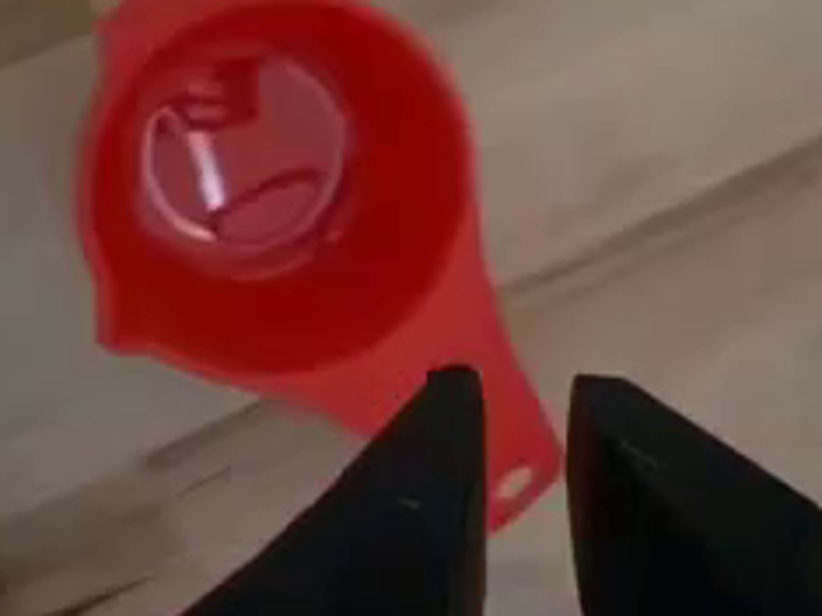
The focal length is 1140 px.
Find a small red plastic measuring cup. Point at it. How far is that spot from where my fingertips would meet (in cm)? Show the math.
Where the fingertips would meet: at (539, 425), depth ~ 11.0 cm
Small red plastic measuring cup: at (278, 201), depth ~ 24.6 cm
Ahead = object depth - fingertip depth = 24.6 - 11.0 = 13.6 cm
Right of the fingertips ~ -4.4 cm
Down from the fingertips ~ -2.5 cm
Distance = sqrt(ahead**2 + right**2 + down**2) = sqrt(13.6**2 + (-4.4)**2 + (-2.5)**2) = 14.5 cm
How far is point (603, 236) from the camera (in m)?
0.288
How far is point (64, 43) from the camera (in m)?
0.232
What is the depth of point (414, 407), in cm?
9.5
